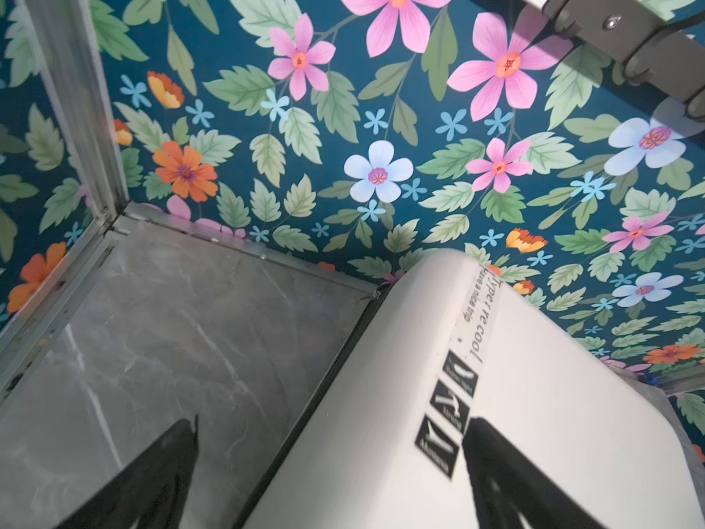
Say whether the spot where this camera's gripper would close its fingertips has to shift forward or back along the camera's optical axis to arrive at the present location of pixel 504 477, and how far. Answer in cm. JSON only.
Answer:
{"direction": "back", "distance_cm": 1.8}

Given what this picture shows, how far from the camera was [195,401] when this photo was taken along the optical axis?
1.075 feet

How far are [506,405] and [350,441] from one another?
0.119 metres

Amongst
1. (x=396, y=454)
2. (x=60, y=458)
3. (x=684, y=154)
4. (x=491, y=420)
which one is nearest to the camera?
(x=396, y=454)

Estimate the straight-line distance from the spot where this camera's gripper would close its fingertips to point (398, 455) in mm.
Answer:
90

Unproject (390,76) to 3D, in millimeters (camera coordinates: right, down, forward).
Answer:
(38, -179, 306)

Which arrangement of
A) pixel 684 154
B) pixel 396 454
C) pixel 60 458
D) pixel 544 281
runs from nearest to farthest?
pixel 396 454, pixel 60 458, pixel 684 154, pixel 544 281

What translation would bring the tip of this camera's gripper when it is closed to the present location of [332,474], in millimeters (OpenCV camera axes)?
(-6, 57, 68)

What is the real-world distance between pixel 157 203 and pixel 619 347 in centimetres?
90.9

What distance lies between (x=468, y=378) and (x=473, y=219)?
0.897 feet

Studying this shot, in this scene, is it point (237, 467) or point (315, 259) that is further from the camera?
point (315, 259)

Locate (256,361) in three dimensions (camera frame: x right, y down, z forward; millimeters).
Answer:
(-127, 119, 382)

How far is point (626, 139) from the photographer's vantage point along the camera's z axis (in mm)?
343

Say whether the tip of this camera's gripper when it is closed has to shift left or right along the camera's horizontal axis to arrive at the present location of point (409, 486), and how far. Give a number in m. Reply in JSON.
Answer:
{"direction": "right", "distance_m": 0.036}

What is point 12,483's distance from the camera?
238 millimetres

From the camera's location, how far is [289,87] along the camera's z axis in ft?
1.034

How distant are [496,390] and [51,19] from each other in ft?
1.634

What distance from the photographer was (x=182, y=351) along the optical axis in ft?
1.150

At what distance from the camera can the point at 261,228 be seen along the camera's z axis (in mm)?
460

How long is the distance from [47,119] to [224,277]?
250mm

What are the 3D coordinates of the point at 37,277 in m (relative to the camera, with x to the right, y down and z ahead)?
(-0.379, 0.015, 0.334)

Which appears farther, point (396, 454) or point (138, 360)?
point (138, 360)

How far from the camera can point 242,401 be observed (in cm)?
34.8

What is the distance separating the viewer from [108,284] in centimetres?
35.9

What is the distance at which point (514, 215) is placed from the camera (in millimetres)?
424

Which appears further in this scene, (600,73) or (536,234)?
(536,234)

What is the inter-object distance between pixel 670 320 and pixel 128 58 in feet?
2.974
